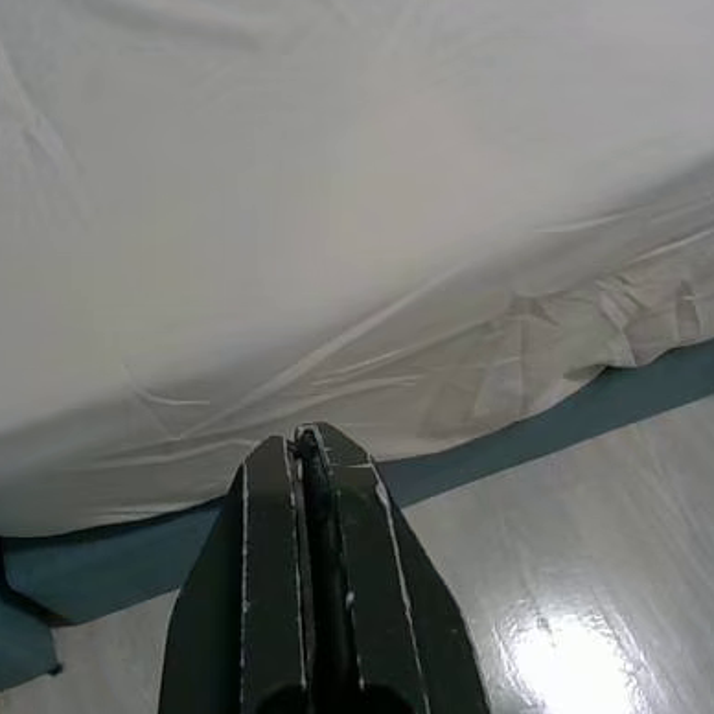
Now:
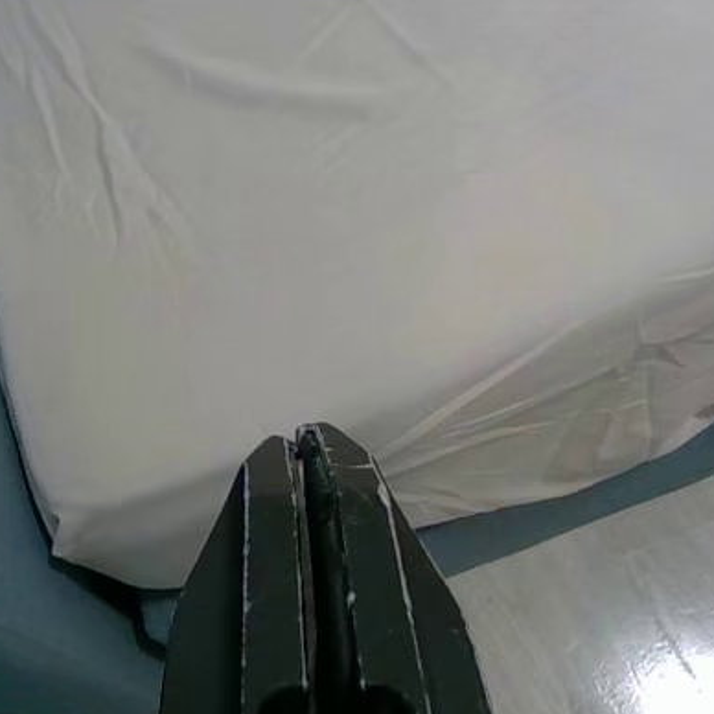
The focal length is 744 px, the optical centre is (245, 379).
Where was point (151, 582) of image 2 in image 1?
[9, 529]
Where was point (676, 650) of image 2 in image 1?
[535, 606]
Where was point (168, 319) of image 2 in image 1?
[35, 247]
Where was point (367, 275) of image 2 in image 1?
[247, 211]
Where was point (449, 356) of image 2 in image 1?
[324, 298]
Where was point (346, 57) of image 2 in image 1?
out of view
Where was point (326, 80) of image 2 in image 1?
[222, 7]
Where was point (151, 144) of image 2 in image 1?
[32, 61]
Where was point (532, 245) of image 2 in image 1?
[415, 190]
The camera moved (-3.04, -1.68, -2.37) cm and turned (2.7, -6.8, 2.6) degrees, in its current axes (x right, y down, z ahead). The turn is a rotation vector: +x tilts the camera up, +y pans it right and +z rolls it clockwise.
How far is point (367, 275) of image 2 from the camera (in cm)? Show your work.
Match in image 1: (247, 211)
Lens distortion: small
Corrected for the turn = (247, 211) rotated by (-2.7, 6.8, -2.6) degrees = (328, 245)
Parallax in x = 328 - 367 = -39 px
Pixels from centre = 328 - 245 = 83 px
Depth = (focal length * move right - pixels from centre * move ahead) / parallax = (744 * (-3.04) - 83 * (-2.37)) / (-39) = (-2261.76 - (-196.71)) / (-39) = -2065.05 / (-39) = 53.0 cm
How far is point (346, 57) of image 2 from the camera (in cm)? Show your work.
Match in image 1: out of view, so can't triangulate
Depth ≈ 64.5 cm
